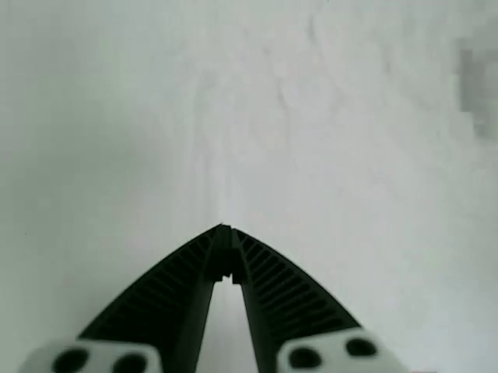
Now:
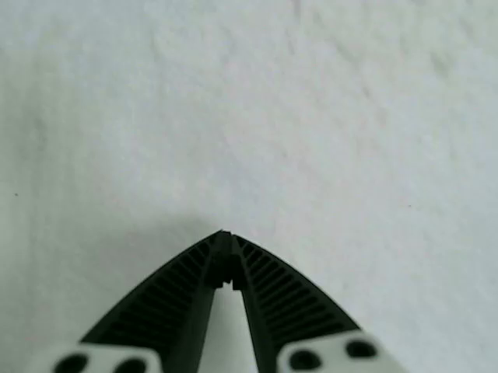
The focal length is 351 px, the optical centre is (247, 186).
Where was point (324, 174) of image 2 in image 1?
[400, 186]
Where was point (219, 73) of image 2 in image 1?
[327, 116]
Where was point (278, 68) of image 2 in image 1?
[369, 112]
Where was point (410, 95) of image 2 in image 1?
[463, 133]
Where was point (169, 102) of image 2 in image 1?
[292, 137]
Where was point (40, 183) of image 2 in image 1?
[209, 191]
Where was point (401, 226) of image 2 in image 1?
[450, 220]
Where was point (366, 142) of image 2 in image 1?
[430, 165]
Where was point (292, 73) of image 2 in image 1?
[380, 116]
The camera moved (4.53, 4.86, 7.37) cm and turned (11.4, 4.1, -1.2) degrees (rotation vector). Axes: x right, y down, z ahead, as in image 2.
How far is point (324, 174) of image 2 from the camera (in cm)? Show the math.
In image 1: (400, 186)
Lens distortion: small
Corrected for the turn = (400, 186) rotated by (-11.4, -4.1, 1.2) degrees = (373, 259)
Parallax in y = 259 - 174 = 85 px
Pixels from centre = 259 - 186 = 73 px
Depth = (focal length × move down - pixels from centre × move ahead) / parallax = (351 × 4.86 - 73 × 7.37) / 85 = (1705.86 - 538.01) / 85 = 1167.85 / 85 = 13.7 cm
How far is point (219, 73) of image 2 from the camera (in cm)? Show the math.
In image 1: (327, 116)
Lens distortion: small
Corrected for the turn = (327, 116) rotated by (-11.4, -4.1, 1.2) degrees = (300, 189)
Parallax in y = 189 - 73 = 116 px
Pixels from centre = 189 - 186 = 3 px
Depth = (focal length × move down - pixels from centre × move ahead) / parallax = (351 × 4.86 - 3 × 7.37) / 116 = (1705.86 - 22.11) / 116 = 1683.75 / 116 = 14.5 cm
